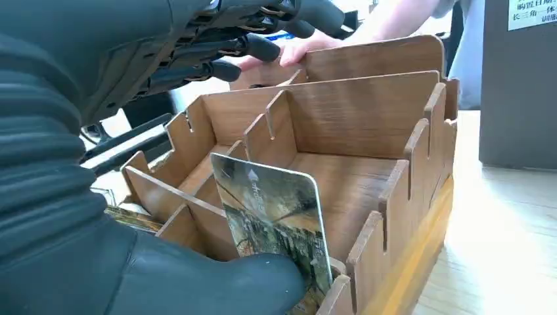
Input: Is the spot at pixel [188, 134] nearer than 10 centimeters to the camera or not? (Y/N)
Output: N
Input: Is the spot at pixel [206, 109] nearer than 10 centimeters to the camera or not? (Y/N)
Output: N
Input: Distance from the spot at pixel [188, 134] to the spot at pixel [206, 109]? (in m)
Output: About 0.027 meters
